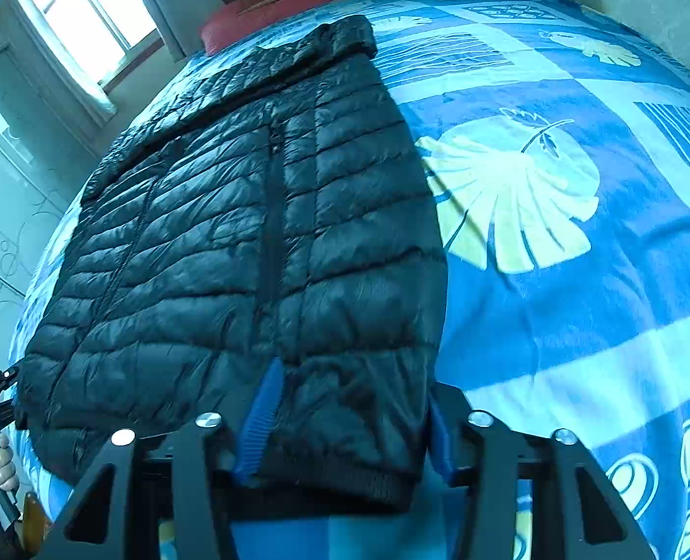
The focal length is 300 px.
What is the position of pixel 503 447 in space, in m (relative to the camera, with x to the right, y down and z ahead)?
(0.040, 0.042, 0.060)

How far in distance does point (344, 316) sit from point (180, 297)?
10.9 cm

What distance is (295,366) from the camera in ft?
0.397

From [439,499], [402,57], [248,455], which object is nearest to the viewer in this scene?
[248,455]

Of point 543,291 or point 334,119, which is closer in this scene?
point 543,291

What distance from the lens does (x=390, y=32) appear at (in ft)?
1.193

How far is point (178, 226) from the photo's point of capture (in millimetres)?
202

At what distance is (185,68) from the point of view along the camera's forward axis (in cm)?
114.6

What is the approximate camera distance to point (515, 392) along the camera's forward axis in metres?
0.100

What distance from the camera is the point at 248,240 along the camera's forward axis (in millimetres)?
167

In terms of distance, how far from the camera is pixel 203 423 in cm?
7.0

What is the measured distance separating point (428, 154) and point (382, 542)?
216mm

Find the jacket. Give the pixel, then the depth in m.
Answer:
[258, 226], 0.170 m

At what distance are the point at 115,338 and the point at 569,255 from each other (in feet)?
0.927

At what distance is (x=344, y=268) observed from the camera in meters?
0.133

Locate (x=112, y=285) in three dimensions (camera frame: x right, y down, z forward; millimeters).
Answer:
(-202, 3, 205)

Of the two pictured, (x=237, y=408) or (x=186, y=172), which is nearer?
(x=237, y=408)

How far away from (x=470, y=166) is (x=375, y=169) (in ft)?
0.207
